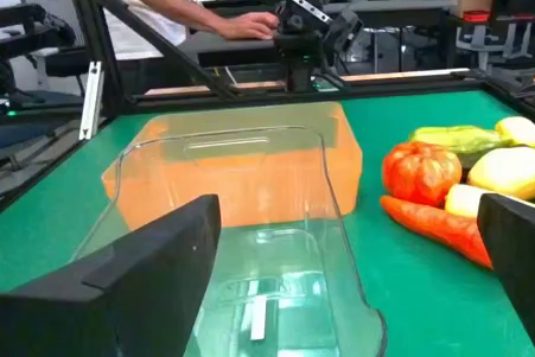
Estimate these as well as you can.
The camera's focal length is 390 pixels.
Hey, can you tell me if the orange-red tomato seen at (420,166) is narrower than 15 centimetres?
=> Yes
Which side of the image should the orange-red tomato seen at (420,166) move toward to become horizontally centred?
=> Left
